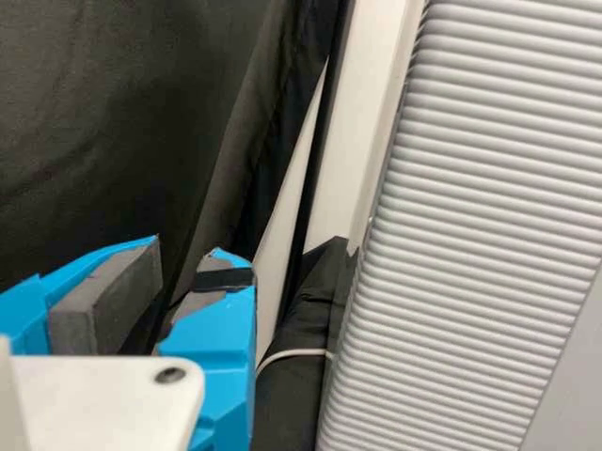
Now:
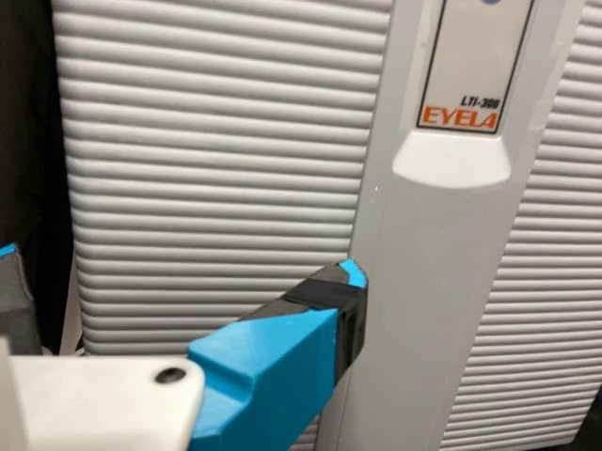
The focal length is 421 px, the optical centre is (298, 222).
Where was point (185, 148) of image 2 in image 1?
[466, 213]
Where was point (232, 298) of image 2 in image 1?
[469, 332]
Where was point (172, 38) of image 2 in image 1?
[480, 140]
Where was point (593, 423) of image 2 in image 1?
out of view
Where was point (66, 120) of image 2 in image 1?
[392, 184]
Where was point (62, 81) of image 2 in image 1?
[398, 160]
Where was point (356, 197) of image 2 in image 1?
[594, 272]
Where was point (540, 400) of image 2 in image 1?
out of view
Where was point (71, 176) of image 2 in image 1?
[382, 219]
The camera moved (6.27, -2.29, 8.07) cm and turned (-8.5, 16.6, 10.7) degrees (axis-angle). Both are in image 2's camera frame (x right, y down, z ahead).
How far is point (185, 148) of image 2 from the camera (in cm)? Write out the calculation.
Match in image 1: (466, 213)
Lens distortion: small
With the camera's turn undone = (466, 213) rotated by (8.5, -16.6, -10.7) degrees = (328, 134)
Shift in x = 328 - 185 = 143 px
Pixels from centre = 328 - 298 = 30 px
Depth = (focal length * move right - pixels from centre * move ahead) / shift = (421 * 6.27 - 30 * 8.07) / 143 = (2639.67 - 242.1) / 143 = 2397.57 / 143 = 16.8 cm
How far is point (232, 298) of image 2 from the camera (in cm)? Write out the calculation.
Match in image 1: (469, 332)
Lens distortion: small
With the camera's turn undone = (469, 332) rotated by (8.5, -16.6, -10.7) degrees = (347, 242)
Shift in x = 347 - 232 = 115 px
Pixels from centre = 347 - 298 = 49 px
Depth = (focal length * move right - pixels from centre * move ahead) / shift = (421 * 6.27 - 49 * 8.07) / 115 = (2639.67 - 395.43) / 115 = 2244.24 / 115 = 19.5 cm
